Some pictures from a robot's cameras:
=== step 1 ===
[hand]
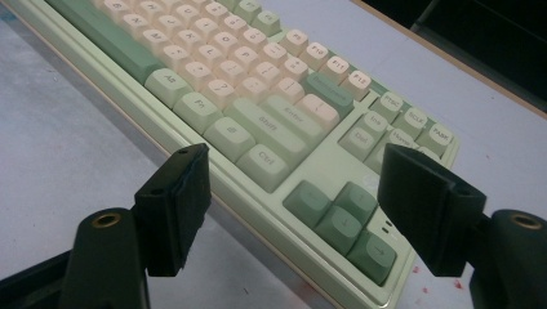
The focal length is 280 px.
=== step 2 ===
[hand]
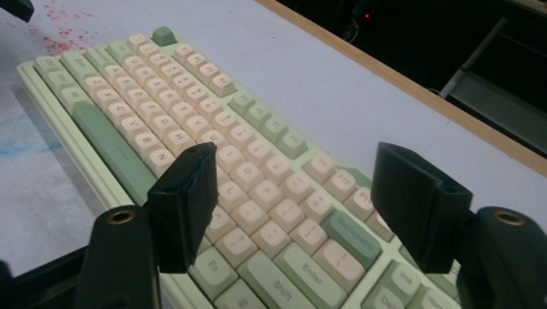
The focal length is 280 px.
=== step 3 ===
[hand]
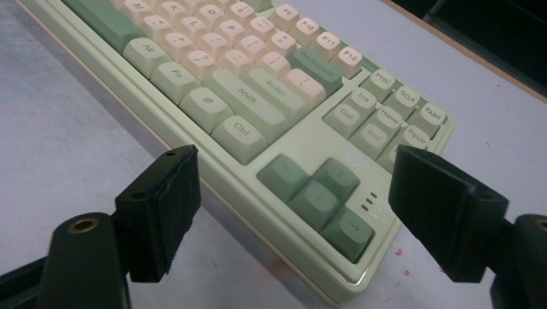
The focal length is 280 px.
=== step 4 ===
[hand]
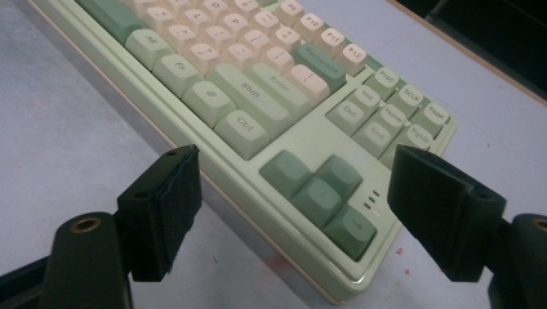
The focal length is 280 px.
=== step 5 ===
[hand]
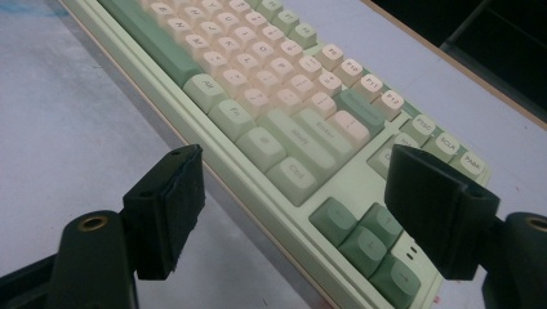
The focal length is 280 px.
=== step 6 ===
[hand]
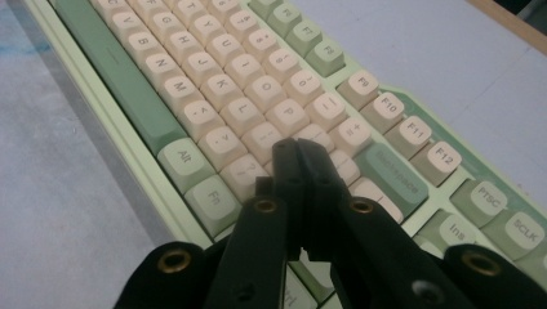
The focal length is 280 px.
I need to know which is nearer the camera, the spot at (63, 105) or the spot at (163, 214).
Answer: the spot at (163, 214)
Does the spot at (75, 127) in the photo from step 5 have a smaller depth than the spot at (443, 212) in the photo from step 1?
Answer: no
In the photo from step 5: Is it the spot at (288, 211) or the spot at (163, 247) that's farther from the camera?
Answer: the spot at (288, 211)
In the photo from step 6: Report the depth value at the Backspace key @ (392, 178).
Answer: 13.2 centimeters
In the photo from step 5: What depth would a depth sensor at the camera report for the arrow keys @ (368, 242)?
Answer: 12.7 centimeters
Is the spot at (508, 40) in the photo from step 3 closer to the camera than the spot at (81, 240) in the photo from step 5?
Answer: no
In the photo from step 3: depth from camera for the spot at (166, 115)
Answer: 13.7 centimeters
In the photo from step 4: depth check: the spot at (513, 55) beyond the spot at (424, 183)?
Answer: yes
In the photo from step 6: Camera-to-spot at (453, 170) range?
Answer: 13.9 centimeters
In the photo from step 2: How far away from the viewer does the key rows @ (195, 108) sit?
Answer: 22.6 centimeters
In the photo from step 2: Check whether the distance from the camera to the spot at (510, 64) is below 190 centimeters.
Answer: yes
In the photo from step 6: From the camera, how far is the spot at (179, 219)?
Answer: 11.8 centimeters
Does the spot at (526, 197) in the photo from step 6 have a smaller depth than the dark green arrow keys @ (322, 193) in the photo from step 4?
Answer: no
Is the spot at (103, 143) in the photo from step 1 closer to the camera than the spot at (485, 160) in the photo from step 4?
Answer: yes
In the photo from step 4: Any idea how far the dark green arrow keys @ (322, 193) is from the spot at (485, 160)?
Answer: 19.2 centimeters
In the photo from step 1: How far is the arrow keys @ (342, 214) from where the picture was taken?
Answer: 13.1 centimeters
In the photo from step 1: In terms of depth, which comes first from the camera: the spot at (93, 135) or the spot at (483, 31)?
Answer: the spot at (93, 135)
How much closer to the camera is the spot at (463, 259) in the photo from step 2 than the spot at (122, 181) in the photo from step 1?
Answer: 6.8 centimeters
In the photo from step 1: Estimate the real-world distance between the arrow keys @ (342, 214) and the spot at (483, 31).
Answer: 163.4 centimeters
